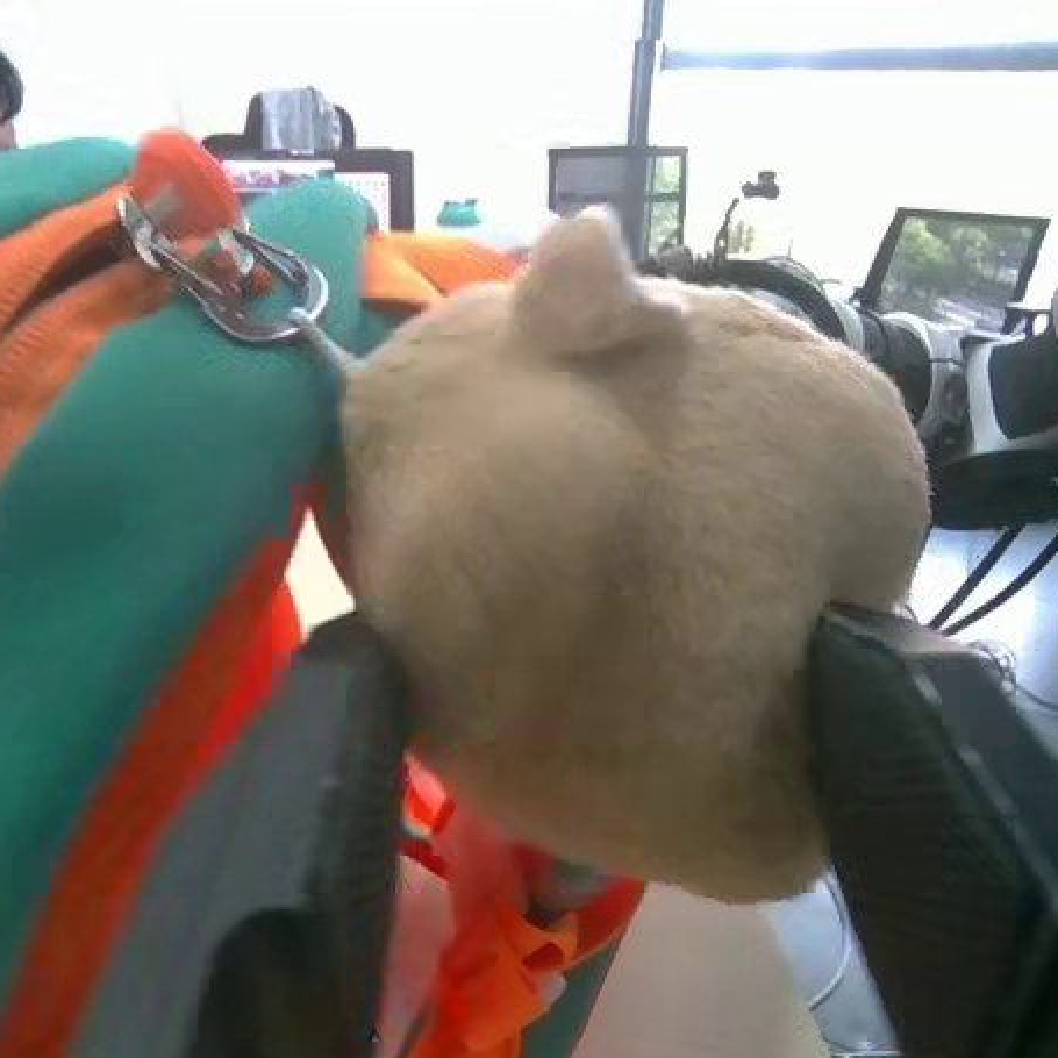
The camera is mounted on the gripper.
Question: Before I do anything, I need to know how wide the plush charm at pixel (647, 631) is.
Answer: 0.050m

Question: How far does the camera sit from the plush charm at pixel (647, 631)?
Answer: 0.089m

